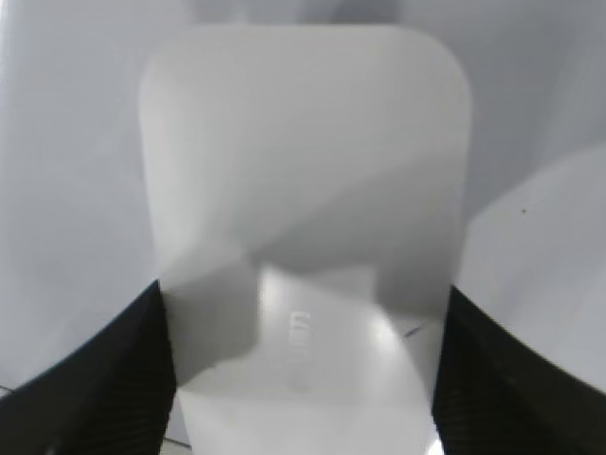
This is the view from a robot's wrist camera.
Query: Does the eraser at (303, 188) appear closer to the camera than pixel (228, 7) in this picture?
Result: Yep.
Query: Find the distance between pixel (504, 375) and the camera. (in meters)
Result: 0.077 meters.
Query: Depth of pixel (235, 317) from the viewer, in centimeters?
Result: 10.8 centimeters.
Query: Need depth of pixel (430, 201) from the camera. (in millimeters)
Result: 94 millimeters.
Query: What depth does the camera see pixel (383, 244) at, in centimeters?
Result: 9.8 centimeters.
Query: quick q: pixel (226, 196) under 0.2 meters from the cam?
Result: Yep.
